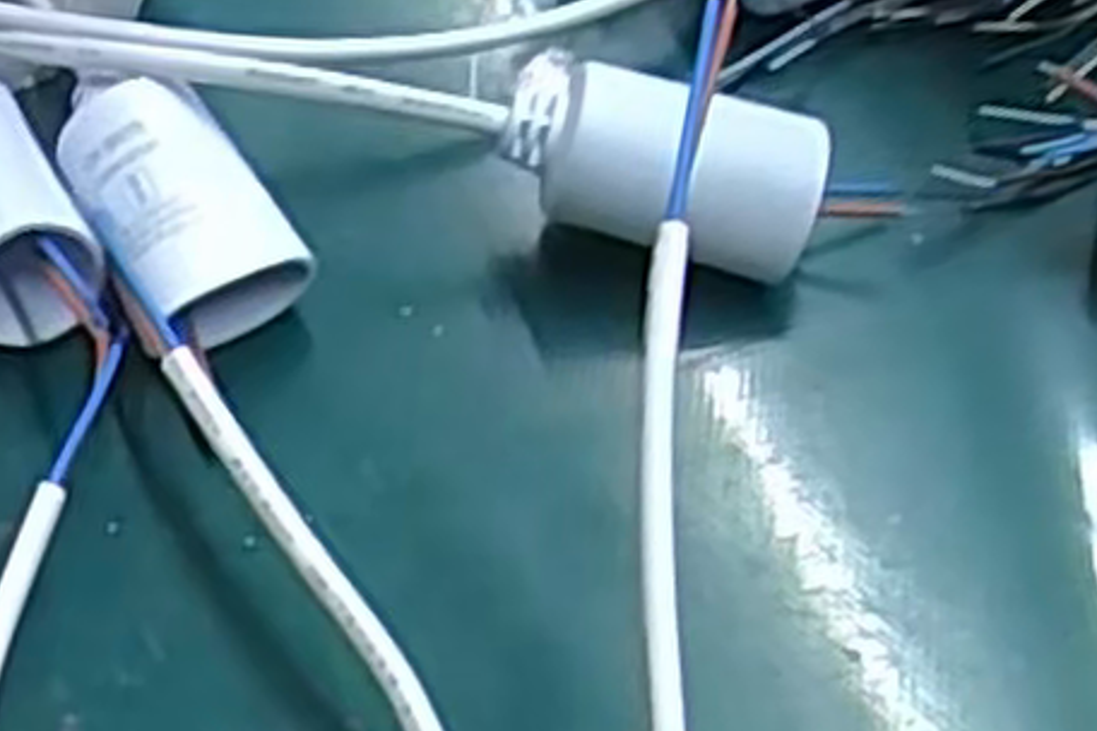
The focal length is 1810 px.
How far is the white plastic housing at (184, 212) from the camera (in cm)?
30.4
